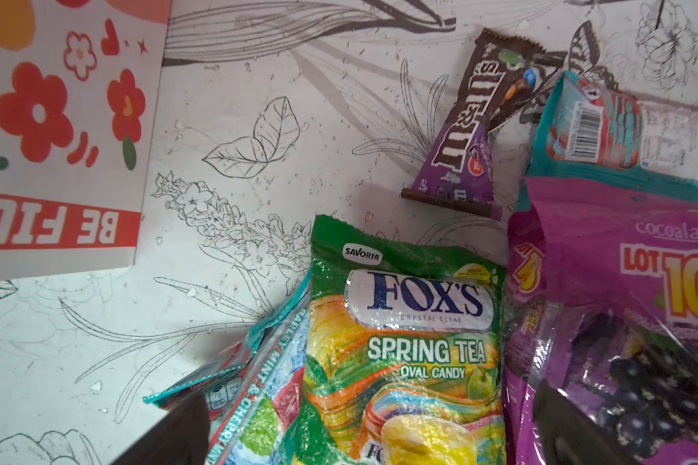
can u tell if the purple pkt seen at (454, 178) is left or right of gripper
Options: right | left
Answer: right
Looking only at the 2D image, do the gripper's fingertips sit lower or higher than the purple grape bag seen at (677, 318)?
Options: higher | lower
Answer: lower
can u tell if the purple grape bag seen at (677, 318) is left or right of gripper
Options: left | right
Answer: right
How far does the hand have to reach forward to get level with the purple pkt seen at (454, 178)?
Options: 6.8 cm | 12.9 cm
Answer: 12.9 cm
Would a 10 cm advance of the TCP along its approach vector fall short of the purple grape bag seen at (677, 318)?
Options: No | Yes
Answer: No
